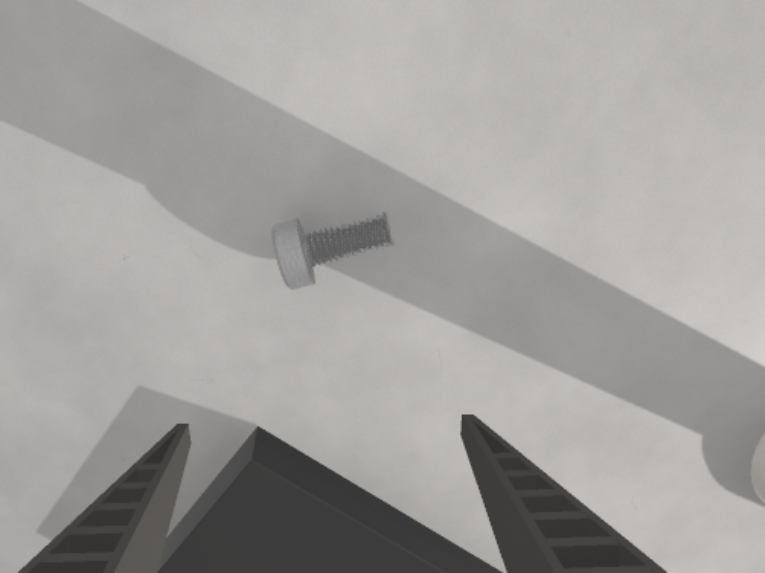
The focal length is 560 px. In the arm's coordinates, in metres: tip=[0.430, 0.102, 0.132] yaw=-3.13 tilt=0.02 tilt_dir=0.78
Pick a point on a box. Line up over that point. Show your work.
Box: at (322, 570)
Spot straight below the gripper: (324, 258)
Gap right in the picture: about -0.005 m
Gap up in the picture: about -0.164 m
Picture right, in the arm's axes = (cos(yaw), sin(yaw)) = (cos(-3.13), sin(-3.13)) = (-1.000, -0.012)
Picture up, in the arm's axes = (-sin(yaw), cos(yaw)) = (0.012, -1.000)
Move = gap right * picture right + gap up * picture up = -0.005 * (-1.000, -0.012) + (-0.164) * (0.012, -1.000) = (0.003, 0.164) m
Goal = tip + move = (0.430, 0.102) + (0.003, 0.164) = (0.433, 0.266) m
Length of the move = sqrt(0.003^2 + 0.164^2) = 0.164 m
Lined up already (within 0.02 m)? 0.164 >= 0.02, so no
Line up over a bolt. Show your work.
Bolt: at (322, 246)
Spot straight below the gripper: (324, 258)
Gap right in the picture: about 0.000 m
Gap up in the picture: about 0.012 m
Picture right, in the arm's axes = (cos(yaw), sin(yaw)) = (cos(-3.13), sin(-3.13)) = (-1.000, -0.012)
Picture up, in the arm's axes = (-sin(yaw), cos(yaw)) = (0.012, -1.000)
Move = gap right * picture right + gap up * picture up = 0.000 * (-1.000, -0.012) + 0.012 * (0.012, -1.000) = (0.000, -0.012) m
Goal = tip + move = (0.430, 0.102) + (0.000, -0.012) = (0.430, 0.090) m
Length of the move = sqrt(0.000^2 + (-0.012)^2) = 0.012 m
Lined up already (within 0.02 m)? 0.012 < 0.02, so yes
